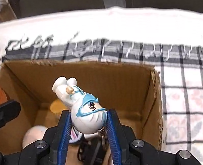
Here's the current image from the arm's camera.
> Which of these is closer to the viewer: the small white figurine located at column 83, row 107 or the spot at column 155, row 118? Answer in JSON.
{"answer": "small white figurine located at column 83, row 107"}
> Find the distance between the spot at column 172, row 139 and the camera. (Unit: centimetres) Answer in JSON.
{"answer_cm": 26.1}
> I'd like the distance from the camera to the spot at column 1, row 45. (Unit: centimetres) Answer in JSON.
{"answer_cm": 50.5}
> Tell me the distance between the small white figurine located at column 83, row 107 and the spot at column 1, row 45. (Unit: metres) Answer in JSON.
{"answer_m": 0.569}
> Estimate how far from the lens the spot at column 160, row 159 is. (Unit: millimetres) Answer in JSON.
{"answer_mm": 67}
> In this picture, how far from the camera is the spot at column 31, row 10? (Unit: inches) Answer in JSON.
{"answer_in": 22.4}
